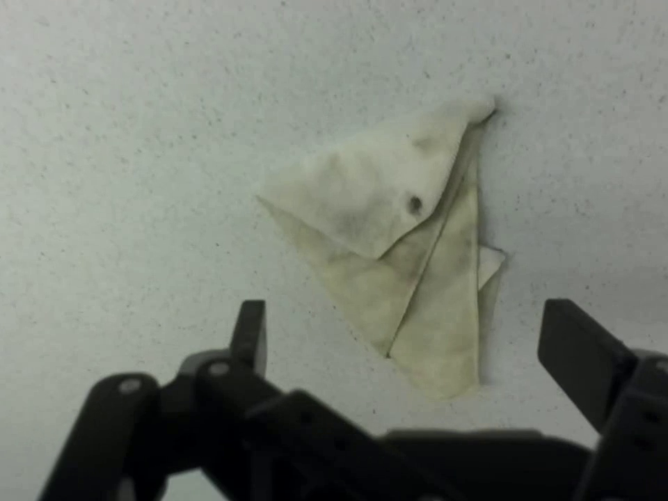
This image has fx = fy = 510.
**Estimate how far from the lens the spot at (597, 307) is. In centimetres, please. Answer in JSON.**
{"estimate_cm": 39.8}

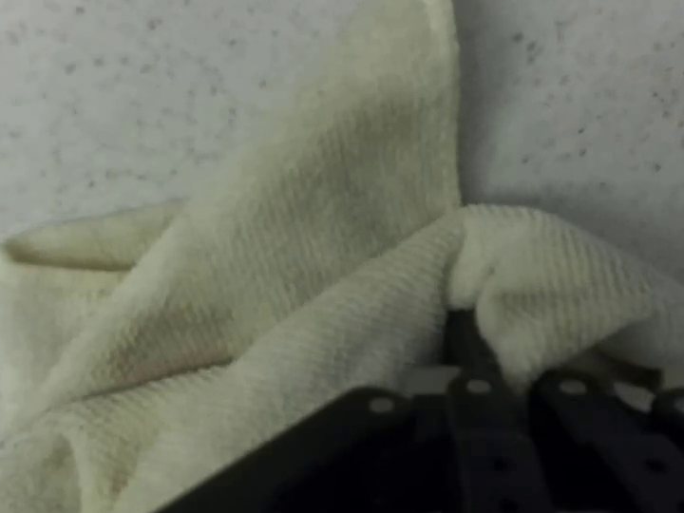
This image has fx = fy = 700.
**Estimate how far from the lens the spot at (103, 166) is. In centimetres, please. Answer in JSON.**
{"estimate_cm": 15.7}

